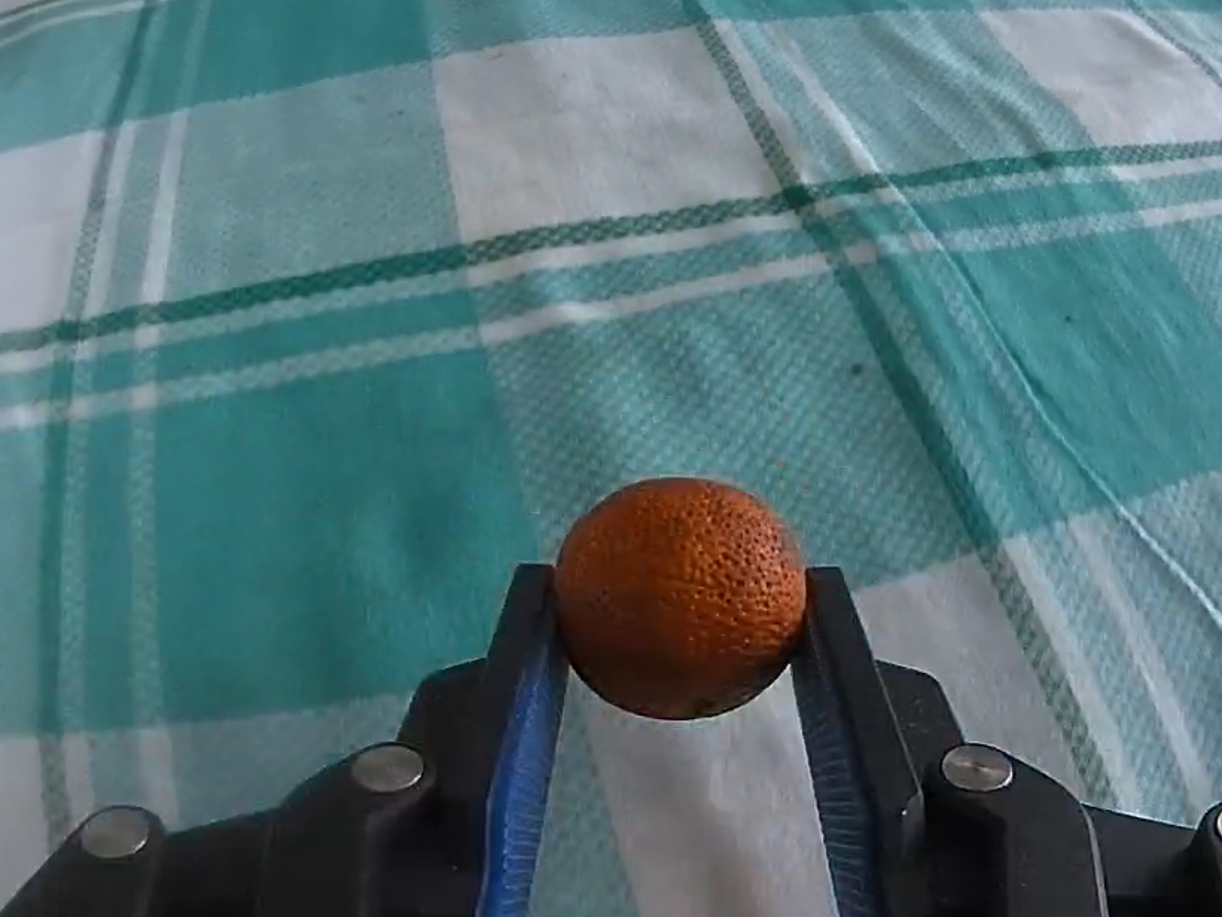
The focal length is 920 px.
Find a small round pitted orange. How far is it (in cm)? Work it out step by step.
Pixel: (679, 591)
Edge pixels: (555, 598), (804, 598)
Size in pixels = 804 - 555 = 249 px
Physical size ≈ 2.9 cm
Depth = focal length · physical size / size in pixels = 920 · 2.9 / 249 = 10.7 cm
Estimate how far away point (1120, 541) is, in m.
0.17
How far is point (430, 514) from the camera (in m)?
0.16
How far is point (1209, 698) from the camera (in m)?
0.15
